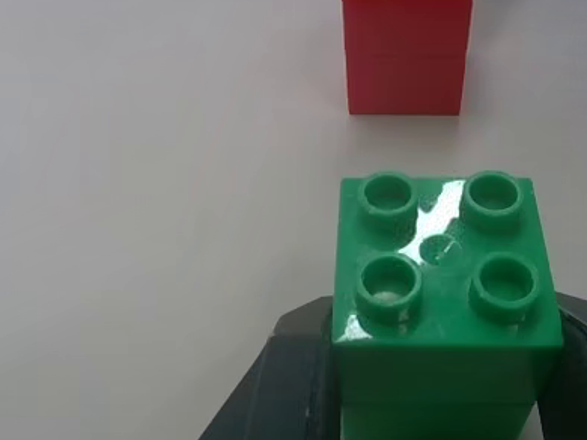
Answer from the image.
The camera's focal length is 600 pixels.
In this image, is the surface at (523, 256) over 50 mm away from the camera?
Yes.
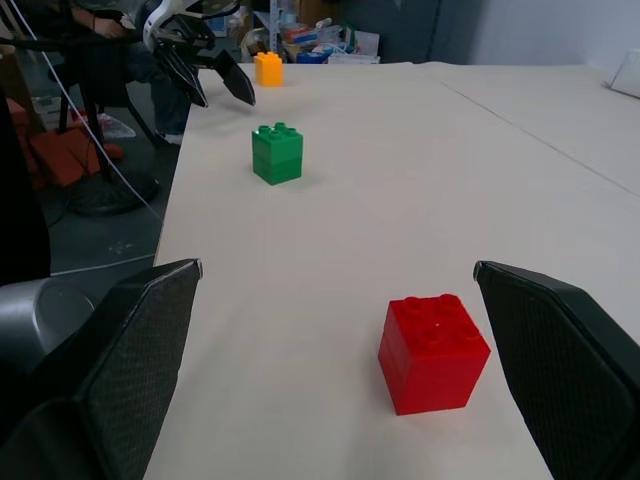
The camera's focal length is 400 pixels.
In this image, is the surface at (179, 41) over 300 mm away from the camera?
Yes.
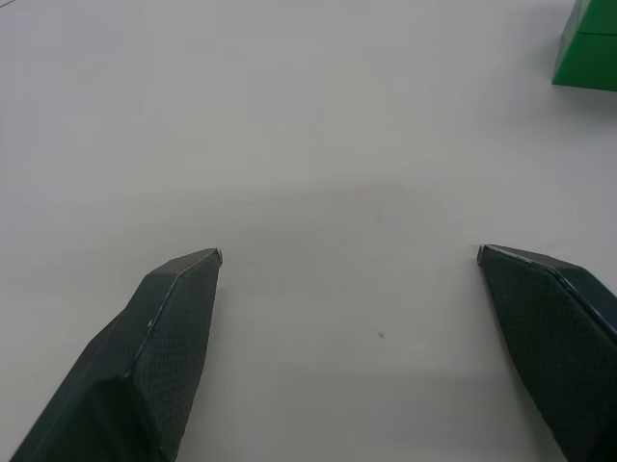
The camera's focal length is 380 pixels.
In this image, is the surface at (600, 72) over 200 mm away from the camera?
No.
